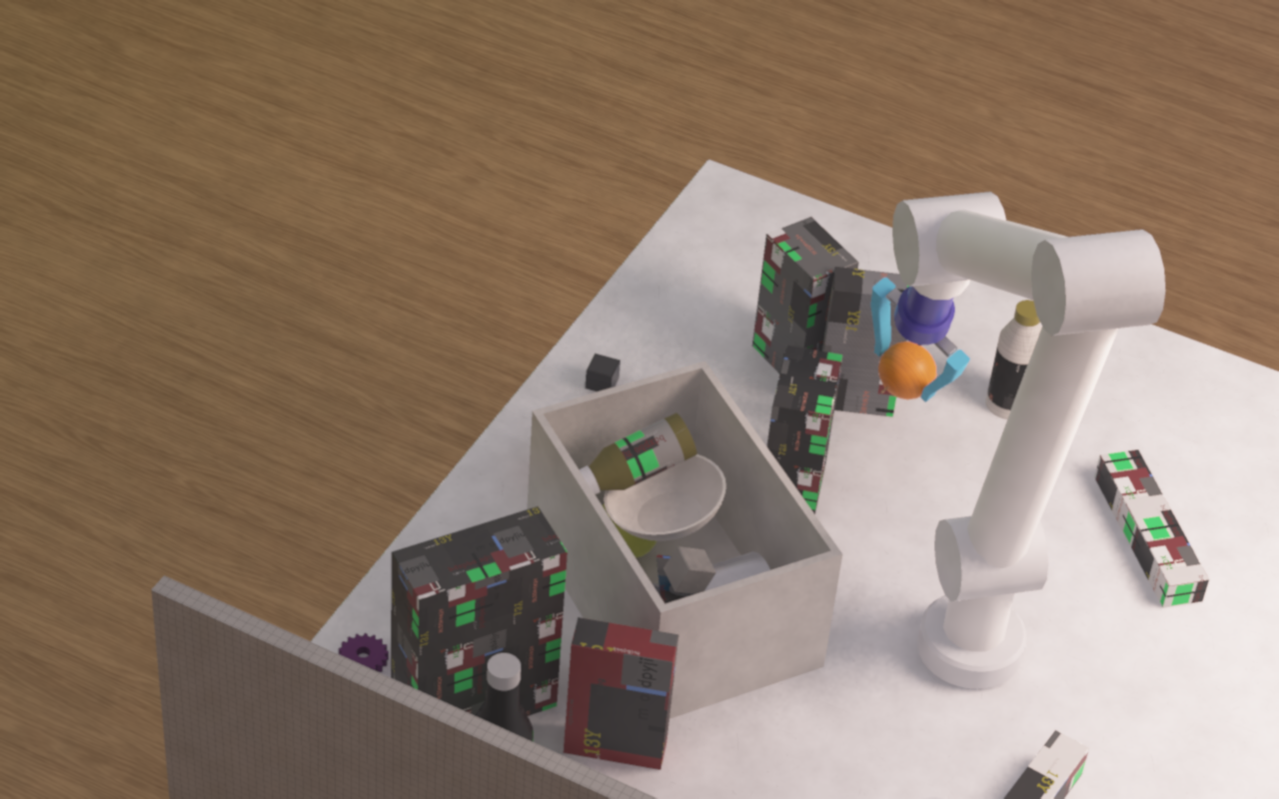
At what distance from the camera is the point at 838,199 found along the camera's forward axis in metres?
4.55

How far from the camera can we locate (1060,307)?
2354 mm

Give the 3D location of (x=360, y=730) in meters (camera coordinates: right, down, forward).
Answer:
(-0.246, 0.292, 2.421)

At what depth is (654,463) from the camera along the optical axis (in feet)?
9.20

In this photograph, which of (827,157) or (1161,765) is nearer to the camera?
(1161,765)

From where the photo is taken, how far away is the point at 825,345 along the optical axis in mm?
3028

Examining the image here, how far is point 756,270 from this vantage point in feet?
10.70

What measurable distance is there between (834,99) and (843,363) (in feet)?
5.80

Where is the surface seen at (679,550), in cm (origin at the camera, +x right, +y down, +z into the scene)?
(4.0, 15.0, 272.7)

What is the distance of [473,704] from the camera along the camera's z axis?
269.0 cm

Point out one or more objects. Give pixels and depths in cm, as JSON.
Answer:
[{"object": "box", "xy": [620, 693], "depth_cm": 263.9}, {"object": "bowl", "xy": [669, 500], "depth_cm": 284.7}]

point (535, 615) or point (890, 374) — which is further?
point (890, 374)

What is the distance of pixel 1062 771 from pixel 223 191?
2198 millimetres

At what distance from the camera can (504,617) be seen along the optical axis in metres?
2.62

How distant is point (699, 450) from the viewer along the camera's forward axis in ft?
9.67

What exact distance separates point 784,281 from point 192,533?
121.9 centimetres

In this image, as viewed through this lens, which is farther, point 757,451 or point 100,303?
point 100,303

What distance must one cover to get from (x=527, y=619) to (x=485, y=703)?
13.9cm
